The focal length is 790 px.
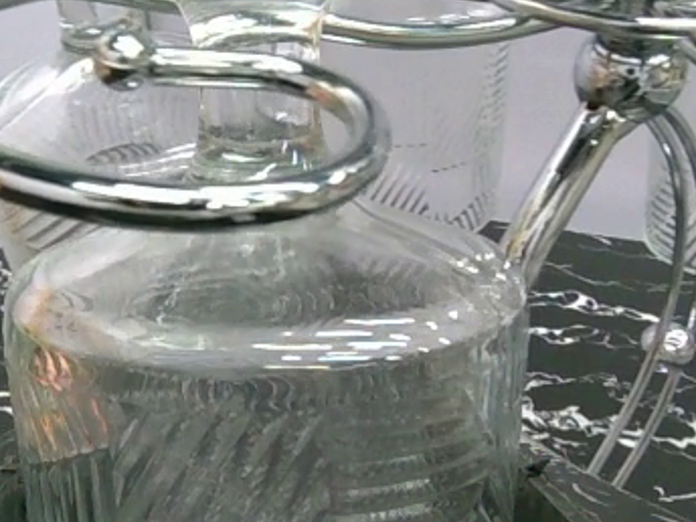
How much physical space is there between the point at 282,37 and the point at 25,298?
0.041 meters

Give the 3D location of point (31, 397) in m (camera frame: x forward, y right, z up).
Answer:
(0.084, -0.035, -0.015)

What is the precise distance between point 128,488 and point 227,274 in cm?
2.4

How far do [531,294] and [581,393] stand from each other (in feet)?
0.410

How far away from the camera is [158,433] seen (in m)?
0.076

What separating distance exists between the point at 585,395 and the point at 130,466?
19.85 inches

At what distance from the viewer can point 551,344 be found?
59.2cm

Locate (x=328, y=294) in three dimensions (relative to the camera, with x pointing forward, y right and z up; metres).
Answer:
(0.081, -0.002, -0.003)

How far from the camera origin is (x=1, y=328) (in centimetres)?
61.0

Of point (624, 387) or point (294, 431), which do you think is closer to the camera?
point (294, 431)

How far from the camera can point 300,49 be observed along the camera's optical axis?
89 millimetres

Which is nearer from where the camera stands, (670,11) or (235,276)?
(235,276)

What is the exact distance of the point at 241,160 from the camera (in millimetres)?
91

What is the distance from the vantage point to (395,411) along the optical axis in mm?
79

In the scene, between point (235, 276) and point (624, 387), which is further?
point (624, 387)

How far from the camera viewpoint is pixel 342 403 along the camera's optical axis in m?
0.076

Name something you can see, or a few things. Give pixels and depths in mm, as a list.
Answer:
- single rack (607, 75): 161 mm

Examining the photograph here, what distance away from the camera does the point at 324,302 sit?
8.0cm
